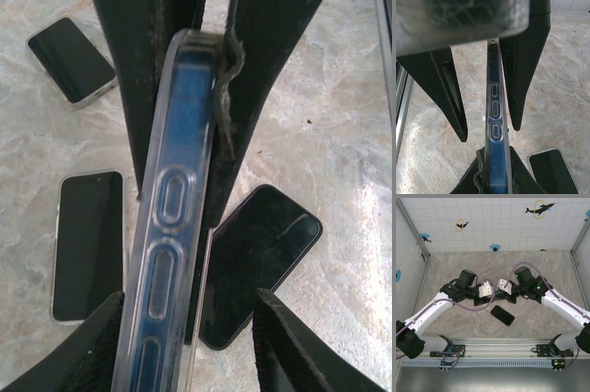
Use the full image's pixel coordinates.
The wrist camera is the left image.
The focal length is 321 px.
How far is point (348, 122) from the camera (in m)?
0.335
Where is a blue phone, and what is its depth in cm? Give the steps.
Location: (189, 113)
Edges: (140, 208), (202, 217)
Size in pixels = sqrt((202 - 140)^2 + (217 - 208)^2) = 63 px
Real size ≈ 1.1 cm
Distance from the camera = focal length * real size / size in pixels = 321 * 1.1 / 63 = 5.6 cm
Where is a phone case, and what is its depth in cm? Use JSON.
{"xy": [164, 205], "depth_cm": 5.6}
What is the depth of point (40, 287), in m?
0.316
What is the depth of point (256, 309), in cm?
9.3
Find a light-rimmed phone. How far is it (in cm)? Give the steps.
Location: (72, 60)
Edges: (51, 77), (94, 46)
Size in pixels = sqrt((94 - 51)^2 + (77 - 46)^2) = 53 px
Real size ≈ 6.9 cm
Distance from the camera = focal length * real size / size in pixels = 321 * 6.9 / 53 = 41.8 cm
